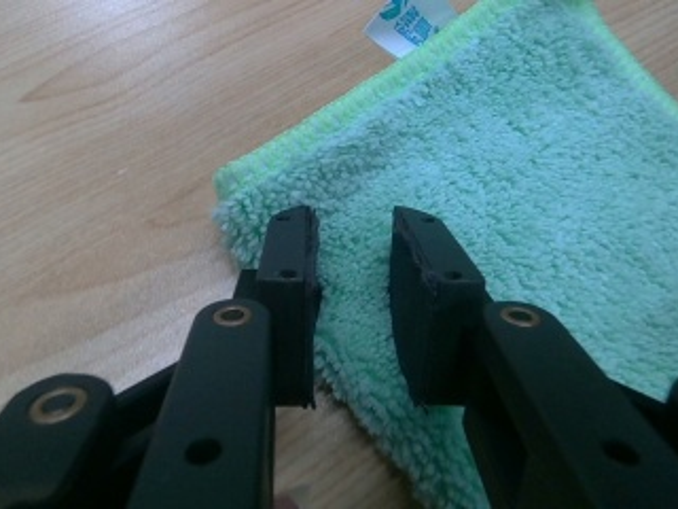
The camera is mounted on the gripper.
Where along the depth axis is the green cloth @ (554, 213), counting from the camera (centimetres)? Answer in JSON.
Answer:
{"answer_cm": 11.1}
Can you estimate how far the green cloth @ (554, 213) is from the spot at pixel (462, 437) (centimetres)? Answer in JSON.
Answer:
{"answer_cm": 5.7}
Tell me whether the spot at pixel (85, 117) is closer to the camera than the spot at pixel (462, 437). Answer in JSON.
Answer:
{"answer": false}
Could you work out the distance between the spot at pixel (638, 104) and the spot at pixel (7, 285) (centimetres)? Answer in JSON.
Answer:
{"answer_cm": 17.0}
